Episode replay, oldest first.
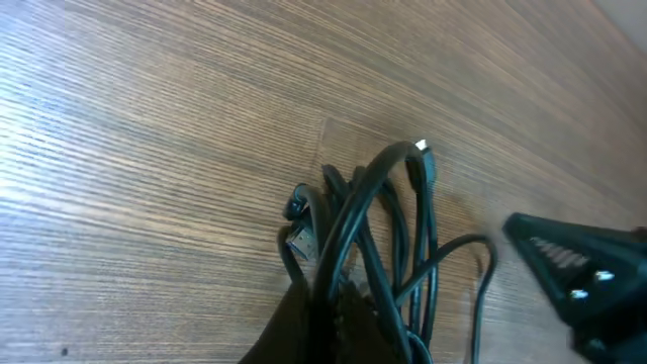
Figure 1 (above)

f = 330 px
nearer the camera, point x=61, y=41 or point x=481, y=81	Point x=61, y=41
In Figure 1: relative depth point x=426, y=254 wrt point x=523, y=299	-66 mm
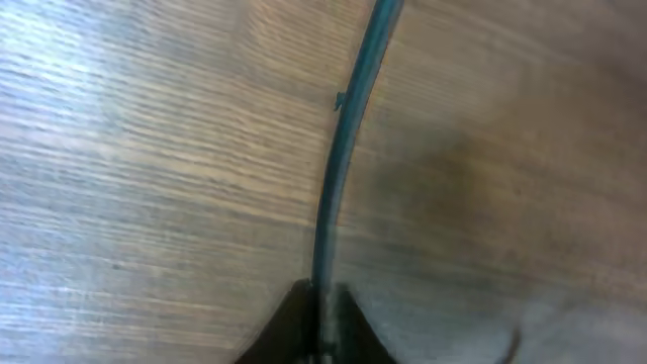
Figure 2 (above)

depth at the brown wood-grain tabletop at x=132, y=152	126 mm
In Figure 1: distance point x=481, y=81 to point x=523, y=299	212 mm
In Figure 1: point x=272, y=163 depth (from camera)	203 mm
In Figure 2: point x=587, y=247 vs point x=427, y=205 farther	Point x=587, y=247
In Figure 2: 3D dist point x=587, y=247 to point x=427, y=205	111 mm
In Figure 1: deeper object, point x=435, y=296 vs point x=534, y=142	Point x=534, y=142
